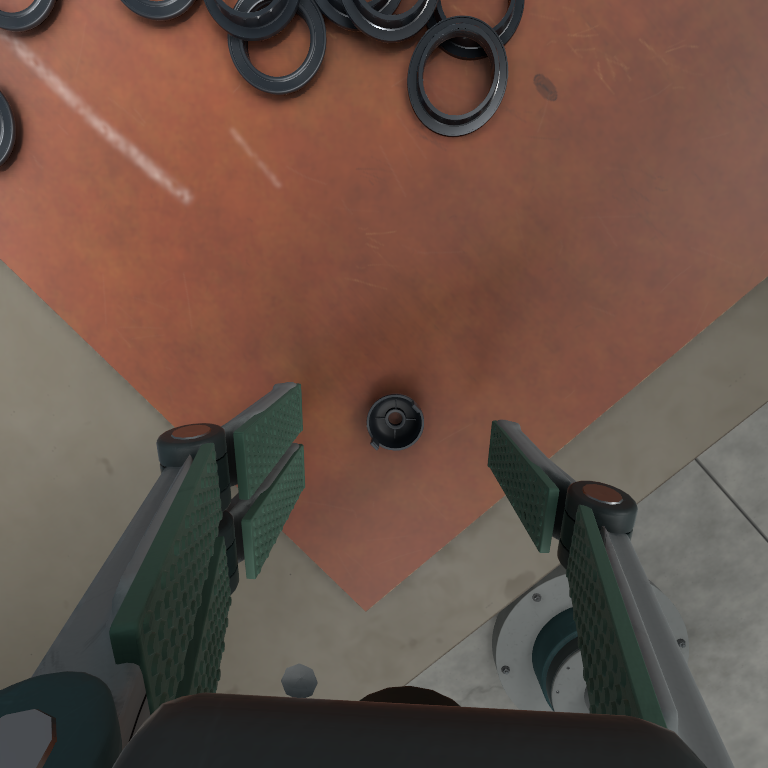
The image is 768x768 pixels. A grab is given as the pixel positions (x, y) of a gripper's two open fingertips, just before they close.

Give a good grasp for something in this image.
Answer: [[350, 417], [439, 419]]

